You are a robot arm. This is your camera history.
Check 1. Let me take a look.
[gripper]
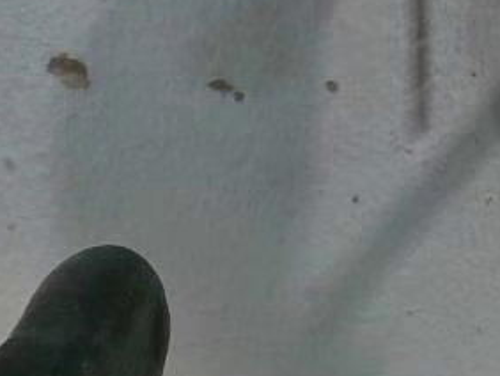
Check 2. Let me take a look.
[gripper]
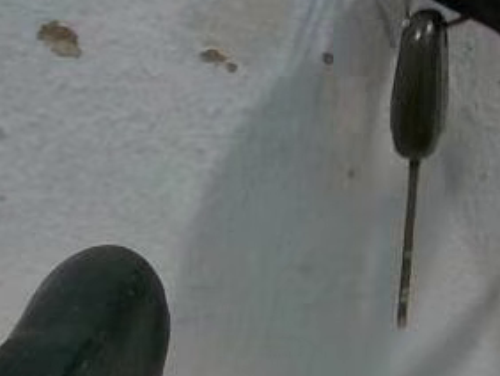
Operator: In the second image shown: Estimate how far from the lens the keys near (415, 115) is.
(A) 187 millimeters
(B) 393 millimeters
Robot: (A)
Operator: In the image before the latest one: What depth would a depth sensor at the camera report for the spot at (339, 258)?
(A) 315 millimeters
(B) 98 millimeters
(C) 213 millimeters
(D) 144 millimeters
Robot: (C)
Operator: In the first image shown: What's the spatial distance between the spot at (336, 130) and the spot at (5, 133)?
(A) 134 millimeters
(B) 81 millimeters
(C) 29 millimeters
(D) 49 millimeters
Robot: (B)
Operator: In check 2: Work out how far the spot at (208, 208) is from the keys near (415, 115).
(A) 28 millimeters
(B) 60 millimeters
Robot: (B)
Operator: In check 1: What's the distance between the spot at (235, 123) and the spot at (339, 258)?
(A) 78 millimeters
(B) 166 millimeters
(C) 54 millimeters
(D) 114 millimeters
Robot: (C)
